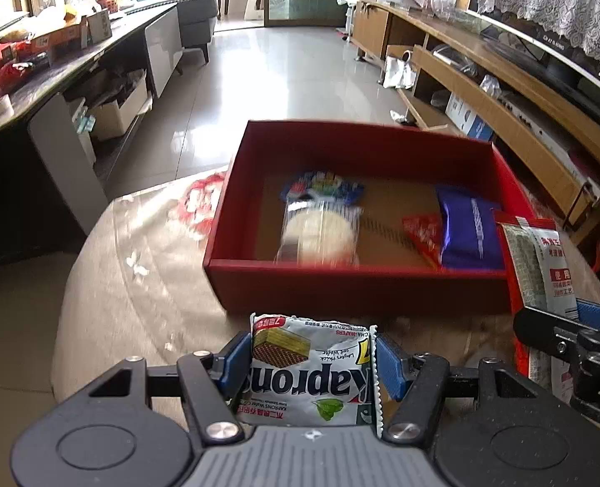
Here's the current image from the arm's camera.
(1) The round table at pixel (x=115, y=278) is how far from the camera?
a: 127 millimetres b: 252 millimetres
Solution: b
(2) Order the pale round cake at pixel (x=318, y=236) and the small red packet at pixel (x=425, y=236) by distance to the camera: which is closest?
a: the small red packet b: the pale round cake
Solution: b
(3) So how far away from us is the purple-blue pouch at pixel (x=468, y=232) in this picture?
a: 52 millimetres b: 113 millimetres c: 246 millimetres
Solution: c
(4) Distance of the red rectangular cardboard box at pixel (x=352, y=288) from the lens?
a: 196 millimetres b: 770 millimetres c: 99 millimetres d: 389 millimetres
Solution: a
